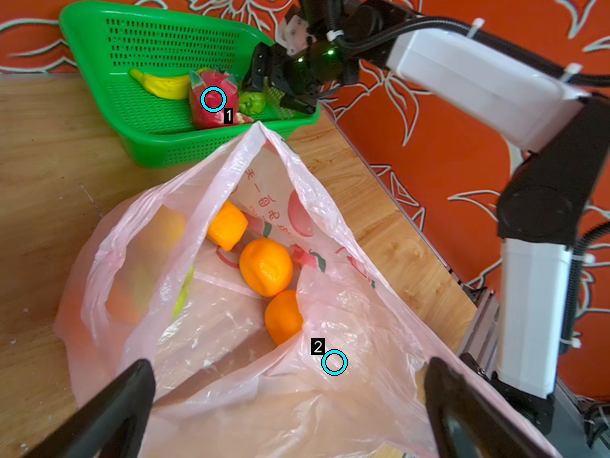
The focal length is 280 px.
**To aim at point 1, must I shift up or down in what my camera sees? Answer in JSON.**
{"value": "up"}

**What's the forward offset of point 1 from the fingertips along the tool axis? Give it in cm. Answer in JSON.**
{"value_cm": 42.5}

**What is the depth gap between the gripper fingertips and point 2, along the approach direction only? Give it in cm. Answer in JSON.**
{"value_cm": 14.6}

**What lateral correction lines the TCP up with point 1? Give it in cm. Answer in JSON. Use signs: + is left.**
{"left_cm": 11.4}

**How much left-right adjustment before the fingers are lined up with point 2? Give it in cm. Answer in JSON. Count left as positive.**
{"left_cm": -5.6}

